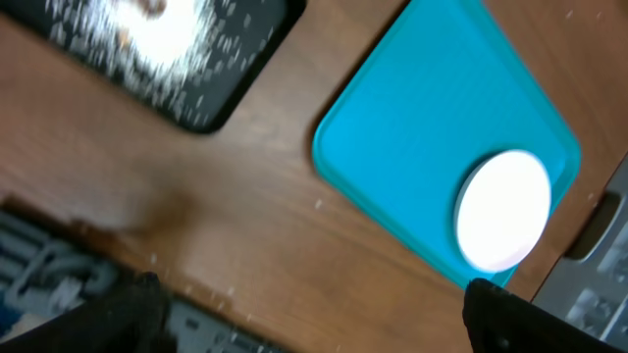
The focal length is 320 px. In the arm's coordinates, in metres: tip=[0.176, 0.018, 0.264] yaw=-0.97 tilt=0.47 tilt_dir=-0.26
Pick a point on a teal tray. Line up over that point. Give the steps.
Teal tray: at (444, 104)
Where the gripper would land: (225, 170)
Offset right in the picture ≈ 0.287 m
Offset up in the picture ≈ 0.079 m
Picture right, in the arm's axes = (cos(yaw), sin(yaw)) = (cos(-0.97), sin(-0.97)) = (0.565, -0.825)
Picture up, in the arm's axes = (-sin(yaw), cos(yaw)) = (0.825, 0.565)
Move = offset right × picture right + offset up × picture up = 0.287 × (0.565, -0.825) + 0.079 × (0.825, 0.565) = (0.227, -0.192) m
New position = tip + move = (0.176, 0.018) + (0.227, -0.192) = (0.403, -0.174) m
Length of the move = √(0.227² + (-0.192)²) = 0.297 m
Already lined up (within 0.02 m)? 0.297 ≥ 0.02, so no
